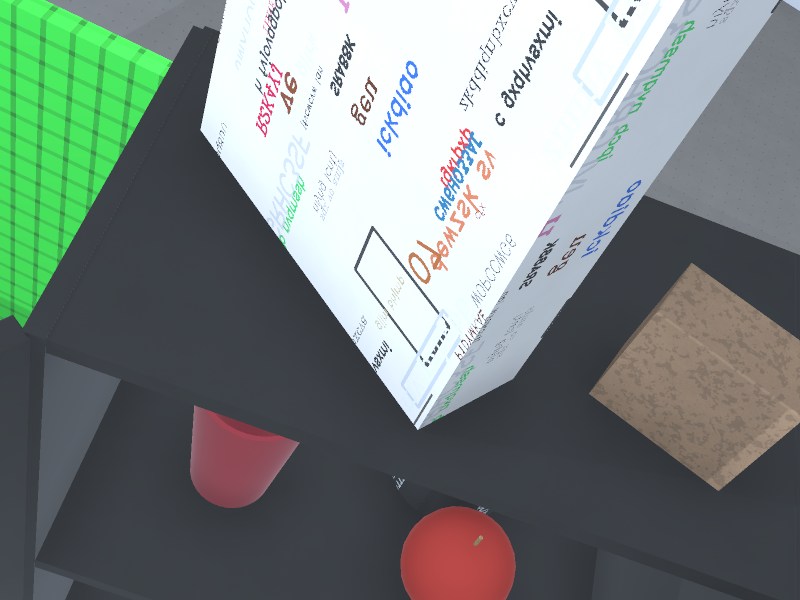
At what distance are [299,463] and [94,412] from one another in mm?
140

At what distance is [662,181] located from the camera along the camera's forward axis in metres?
2.682

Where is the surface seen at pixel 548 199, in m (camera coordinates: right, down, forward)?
(0.049, -0.033, 0.359)

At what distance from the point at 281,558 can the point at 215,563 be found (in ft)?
0.135

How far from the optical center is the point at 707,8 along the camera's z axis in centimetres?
30.3

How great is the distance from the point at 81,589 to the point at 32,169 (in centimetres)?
39.0

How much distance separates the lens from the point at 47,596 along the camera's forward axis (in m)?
0.760

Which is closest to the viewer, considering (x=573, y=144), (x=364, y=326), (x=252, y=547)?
(x=573, y=144)

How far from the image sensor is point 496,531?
2.200 feet

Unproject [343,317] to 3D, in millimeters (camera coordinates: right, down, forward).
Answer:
(-25, 8, 496)

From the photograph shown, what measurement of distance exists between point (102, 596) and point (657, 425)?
553 mm

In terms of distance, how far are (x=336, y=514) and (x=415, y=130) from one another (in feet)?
1.226

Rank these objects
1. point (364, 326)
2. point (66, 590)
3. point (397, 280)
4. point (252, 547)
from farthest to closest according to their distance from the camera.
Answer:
point (66, 590), point (252, 547), point (364, 326), point (397, 280)

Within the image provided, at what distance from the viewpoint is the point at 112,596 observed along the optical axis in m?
0.887

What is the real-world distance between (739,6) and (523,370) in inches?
9.22

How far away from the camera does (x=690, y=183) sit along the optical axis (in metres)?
2.707

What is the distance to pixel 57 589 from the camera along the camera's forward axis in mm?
801

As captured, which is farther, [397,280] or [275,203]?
[275,203]

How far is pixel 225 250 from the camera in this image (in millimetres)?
506

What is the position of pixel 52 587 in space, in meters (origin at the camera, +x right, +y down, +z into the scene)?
(-0.243, 0.201, 0.769)

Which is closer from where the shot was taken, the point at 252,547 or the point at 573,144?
the point at 573,144

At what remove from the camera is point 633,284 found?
56.6 cm
